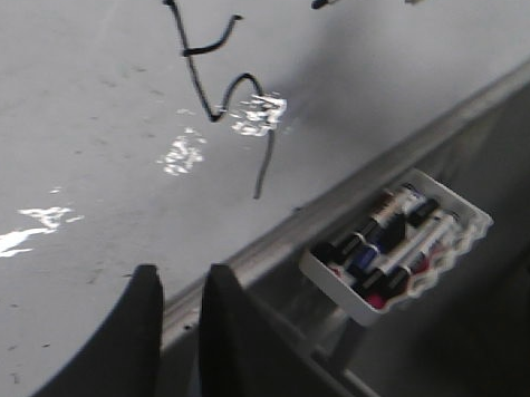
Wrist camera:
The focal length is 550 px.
Operator: How far is the whiteboard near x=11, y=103 from the end of the gripper fingers? Answer in a sentence.
Robot: The gap between the jaw tips and the whiteboard is about 152 mm.
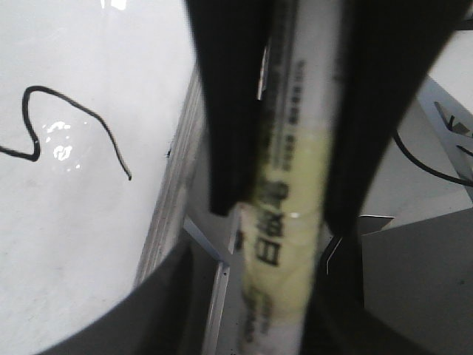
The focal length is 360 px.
Operator: How far is the whiteboard near x=119, y=55 from the end of the gripper fingers? Answer in a sentence.
Robot: The gap between the jaw tips and the whiteboard near x=119, y=55 is about 176 mm.
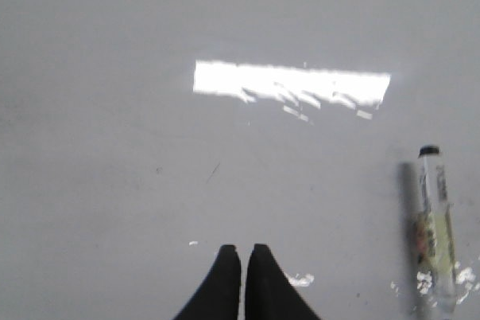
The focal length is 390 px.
Operator: How far is the marker from the end of the gripper fingers? Answer in a sentence.
Robot: The gap between the jaw tips and the marker is about 206 mm.
